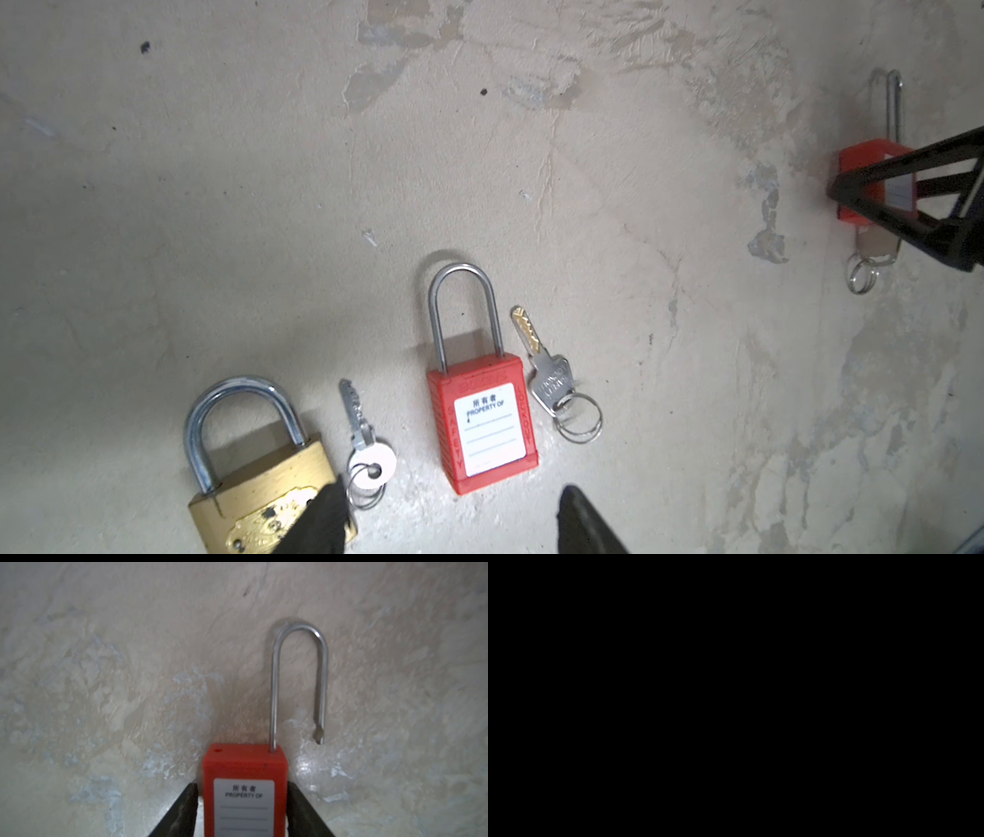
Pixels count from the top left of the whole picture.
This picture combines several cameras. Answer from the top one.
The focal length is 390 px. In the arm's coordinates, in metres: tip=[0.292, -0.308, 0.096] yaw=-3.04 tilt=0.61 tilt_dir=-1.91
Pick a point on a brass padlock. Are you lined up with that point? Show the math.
Brass padlock: at (253, 494)
Spot straight below the gripper: (395, 426)
Offset right in the picture ≈ -0.054 m
Offset up in the picture ≈ -0.015 m
Picture right, in the arm's axes = (cos(yaw), sin(yaw)) = (cos(-3.04), sin(-3.04)) = (-0.995, -0.101)
Picture up, in the arm's axes = (-sin(yaw), cos(yaw)) = (0.101, -0.995)
Move = offset right × picture right + offset up × picture up = -0.054 × (-0.995, -0.101) + (-0.015) × (0.101, -0.995) = (0.052, 0.020) m
Goal = tip + move = (0.292, -0.308) + (0.052, 0.020) = (0.344, -0.288) m
Length of the move = √(0.052² + 0.020²) = 0.056 m
Lined up (within 0.02 m)? 0.056 ≥ 0.02, so no
